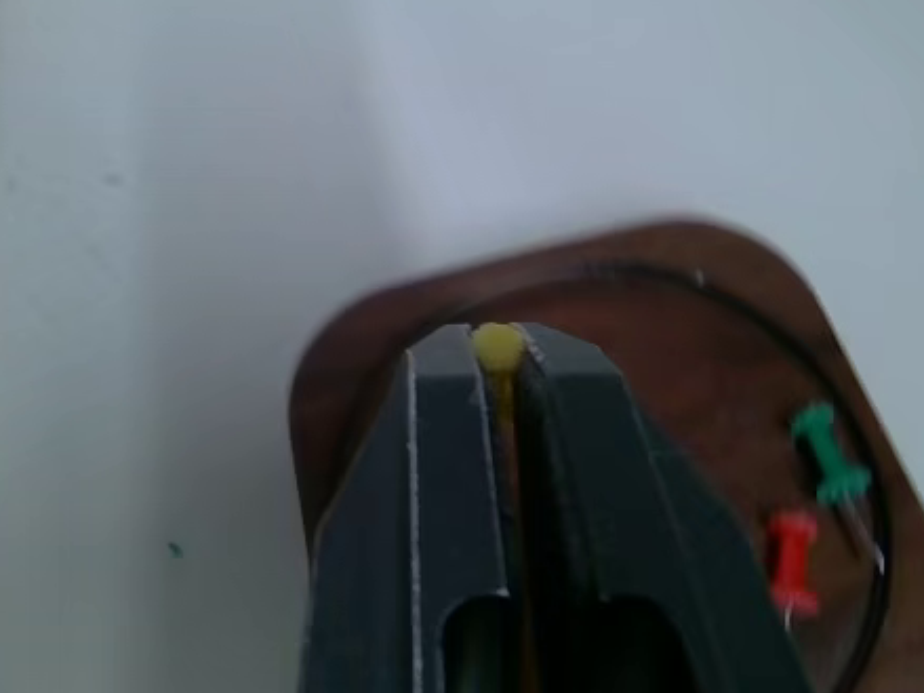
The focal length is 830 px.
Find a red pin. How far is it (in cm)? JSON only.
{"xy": [790, 561], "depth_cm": 13.0}
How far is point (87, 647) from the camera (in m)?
0.142
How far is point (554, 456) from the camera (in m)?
0.070
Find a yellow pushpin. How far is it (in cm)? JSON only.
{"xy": [495, 344], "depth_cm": 9.1}
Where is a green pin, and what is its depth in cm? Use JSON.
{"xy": [824, 447], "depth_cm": 13.8}
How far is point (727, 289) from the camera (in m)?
0.157
